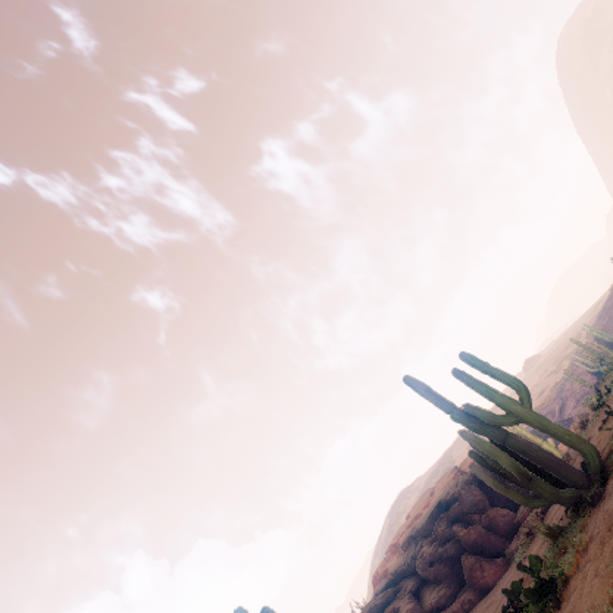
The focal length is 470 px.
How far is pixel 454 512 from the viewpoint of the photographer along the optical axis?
18406 mm

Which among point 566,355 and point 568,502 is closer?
point 568,502

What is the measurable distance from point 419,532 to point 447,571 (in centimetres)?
251

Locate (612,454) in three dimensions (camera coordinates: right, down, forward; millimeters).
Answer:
(5280, 2536, 7546)

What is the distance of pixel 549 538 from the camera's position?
7.79 metres

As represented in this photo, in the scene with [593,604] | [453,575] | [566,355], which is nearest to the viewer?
[593,604]

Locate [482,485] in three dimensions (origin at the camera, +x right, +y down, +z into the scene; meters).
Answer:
(7.37, 7.33, 18.54)

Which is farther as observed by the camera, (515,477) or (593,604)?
(515,477)

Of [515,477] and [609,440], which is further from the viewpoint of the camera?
[609,440]

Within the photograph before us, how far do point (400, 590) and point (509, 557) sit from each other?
5.59 metres

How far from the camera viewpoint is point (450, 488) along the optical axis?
19628mm

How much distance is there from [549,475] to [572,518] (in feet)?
2.88

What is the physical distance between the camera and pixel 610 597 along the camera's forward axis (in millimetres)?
3466

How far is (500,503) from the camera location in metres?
18.0

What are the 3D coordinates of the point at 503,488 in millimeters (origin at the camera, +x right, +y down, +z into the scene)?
(3462, 3141, 7789)

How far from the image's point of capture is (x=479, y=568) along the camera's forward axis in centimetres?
1597

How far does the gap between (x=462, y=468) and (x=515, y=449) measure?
16411mm

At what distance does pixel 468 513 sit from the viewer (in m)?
17.9

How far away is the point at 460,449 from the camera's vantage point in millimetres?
77587

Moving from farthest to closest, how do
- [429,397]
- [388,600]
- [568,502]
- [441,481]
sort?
[441,481] > [388,600] > [429,397] > [568,502]

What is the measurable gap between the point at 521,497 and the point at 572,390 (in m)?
59.1

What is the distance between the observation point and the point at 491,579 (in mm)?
15406

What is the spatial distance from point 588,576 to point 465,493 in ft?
49.0
